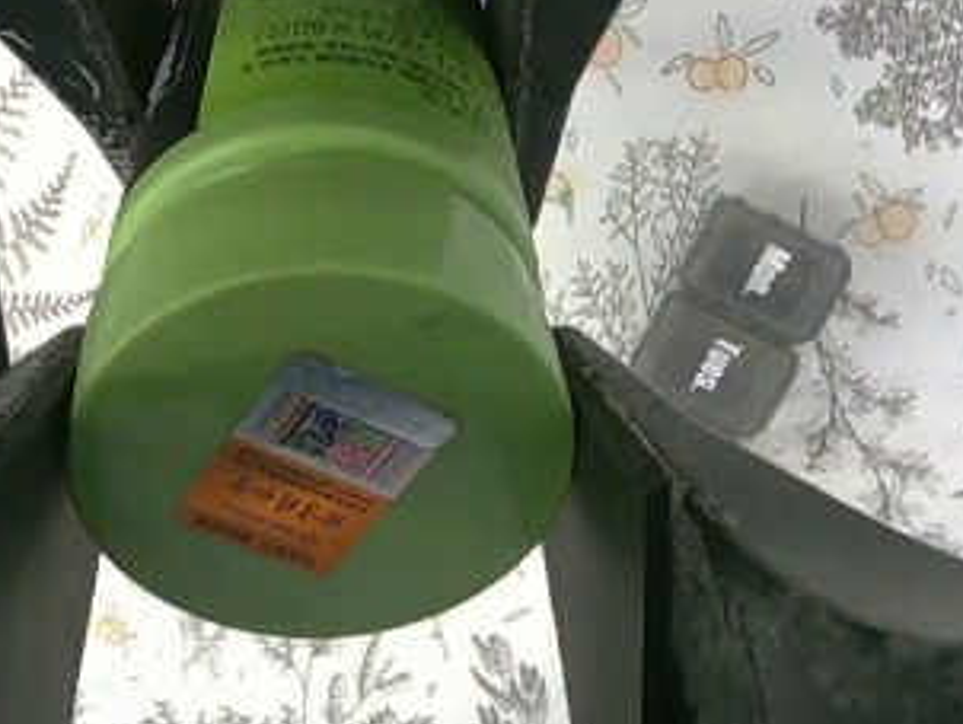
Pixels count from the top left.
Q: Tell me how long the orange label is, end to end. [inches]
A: 0.7
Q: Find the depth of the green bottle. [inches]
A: 4.7
